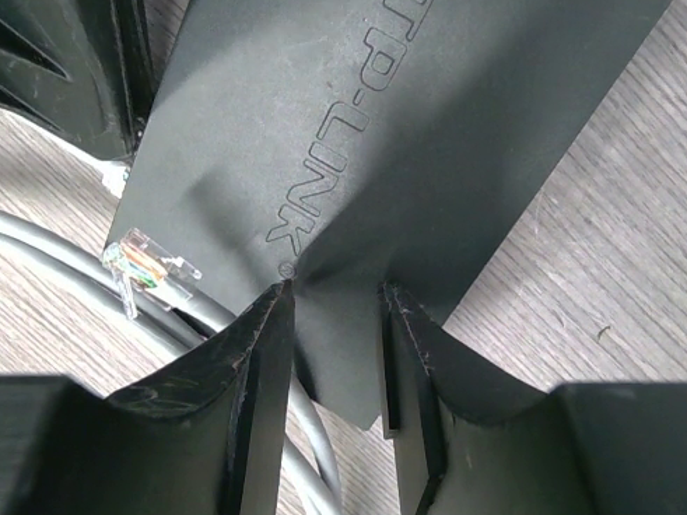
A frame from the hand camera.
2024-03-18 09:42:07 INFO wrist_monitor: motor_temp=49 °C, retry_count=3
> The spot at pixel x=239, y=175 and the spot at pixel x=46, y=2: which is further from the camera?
The spot at pixel x=239, y=175
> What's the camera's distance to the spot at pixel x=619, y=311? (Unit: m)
0.166 meters
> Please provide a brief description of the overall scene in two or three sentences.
A flat dark device with an embossed TP-Link logo rests on a light surface, with grey cables and a clear connector lying to its left. Part of a glossy black object is visible in the upper left corner. Two dark gripper jaws extend into view from the bottom of the photo.
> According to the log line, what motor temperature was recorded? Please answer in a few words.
49 °C
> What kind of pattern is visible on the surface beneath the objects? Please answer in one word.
Woodgrain
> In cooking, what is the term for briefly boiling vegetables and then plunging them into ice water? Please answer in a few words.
Blanching
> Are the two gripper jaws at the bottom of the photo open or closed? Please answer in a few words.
Open, with a gap between them
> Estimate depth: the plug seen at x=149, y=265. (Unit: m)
0.132 meters
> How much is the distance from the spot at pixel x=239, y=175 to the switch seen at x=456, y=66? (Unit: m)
0.063 meters
